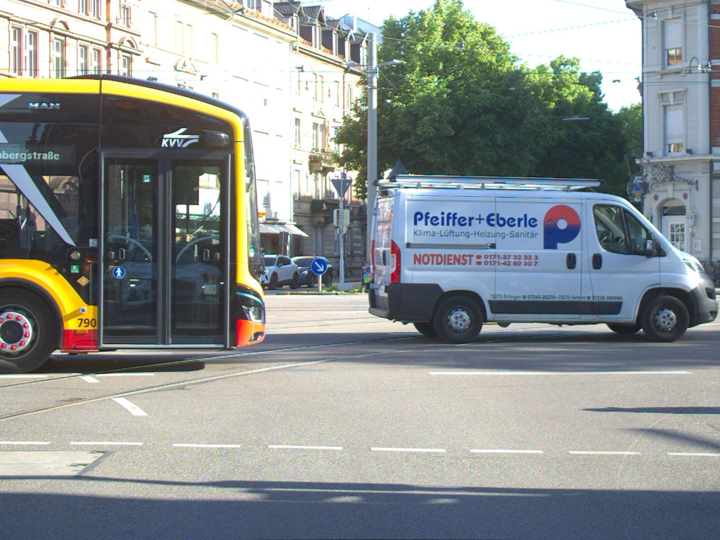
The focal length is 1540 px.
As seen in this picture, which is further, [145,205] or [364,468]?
[145,205]

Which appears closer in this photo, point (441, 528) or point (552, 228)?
point (441, 528)

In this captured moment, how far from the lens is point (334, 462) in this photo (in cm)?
1028

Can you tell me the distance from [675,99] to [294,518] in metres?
52.7

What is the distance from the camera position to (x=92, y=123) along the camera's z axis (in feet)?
54.4

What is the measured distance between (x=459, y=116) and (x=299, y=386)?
51.8 metres

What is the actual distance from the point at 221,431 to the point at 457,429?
6.11 ft

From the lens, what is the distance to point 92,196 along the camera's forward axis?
18.2 metres

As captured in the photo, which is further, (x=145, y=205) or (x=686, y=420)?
(x=145, y=205)

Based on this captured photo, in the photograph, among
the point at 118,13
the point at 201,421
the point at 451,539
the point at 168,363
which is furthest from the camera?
the point at 118,13

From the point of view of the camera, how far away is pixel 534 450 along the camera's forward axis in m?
11.1

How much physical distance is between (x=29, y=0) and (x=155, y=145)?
5085 cm

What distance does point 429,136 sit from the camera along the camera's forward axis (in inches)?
2657

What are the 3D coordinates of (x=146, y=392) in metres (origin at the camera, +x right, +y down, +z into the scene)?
(-2.04, 1.17, 14.82)

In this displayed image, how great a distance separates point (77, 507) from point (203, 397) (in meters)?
5.90

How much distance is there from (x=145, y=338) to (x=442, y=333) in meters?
5.80

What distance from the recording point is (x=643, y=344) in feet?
70.7

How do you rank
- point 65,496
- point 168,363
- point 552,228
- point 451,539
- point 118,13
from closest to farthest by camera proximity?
1. point 451,539
2. point 65,496
3. point 168,363
4. point 552,228
5. point 118,13

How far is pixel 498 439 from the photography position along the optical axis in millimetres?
11632

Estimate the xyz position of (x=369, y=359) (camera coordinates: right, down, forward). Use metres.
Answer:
(0.12, 1.08, 18.74)

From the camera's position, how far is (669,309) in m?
22.1

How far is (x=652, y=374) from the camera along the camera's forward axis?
17.2 metres

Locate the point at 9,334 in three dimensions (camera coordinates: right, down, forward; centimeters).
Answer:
(-379, 69, 1670)
